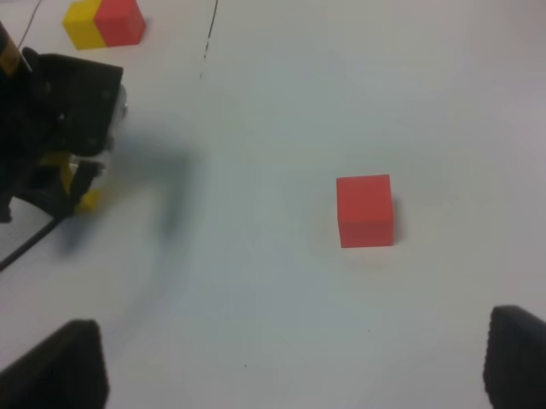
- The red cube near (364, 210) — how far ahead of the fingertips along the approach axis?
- 21.4 centimetres
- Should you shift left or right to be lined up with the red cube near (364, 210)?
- right
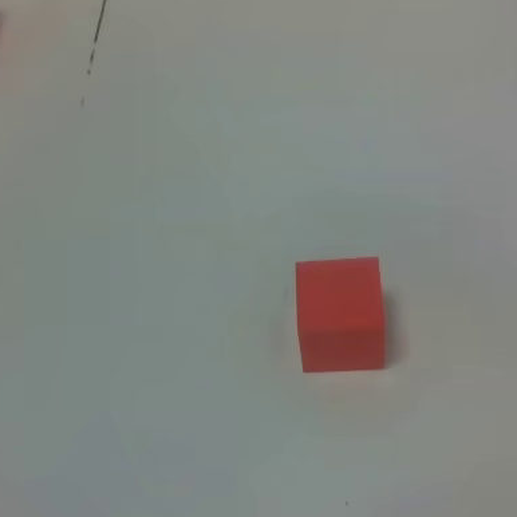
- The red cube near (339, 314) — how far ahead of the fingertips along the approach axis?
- 21.3 centimetres
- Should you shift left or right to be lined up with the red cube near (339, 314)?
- right
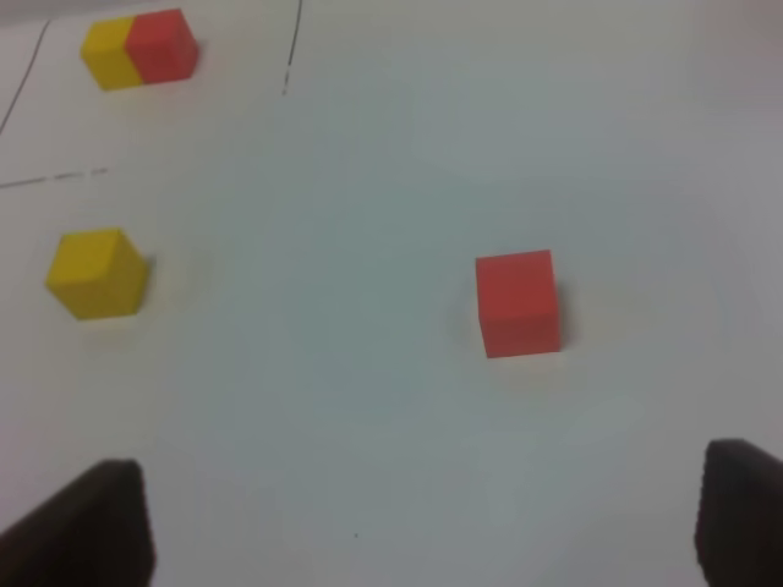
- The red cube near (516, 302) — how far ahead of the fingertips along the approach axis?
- 21.3 centimetres
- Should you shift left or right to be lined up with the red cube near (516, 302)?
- right
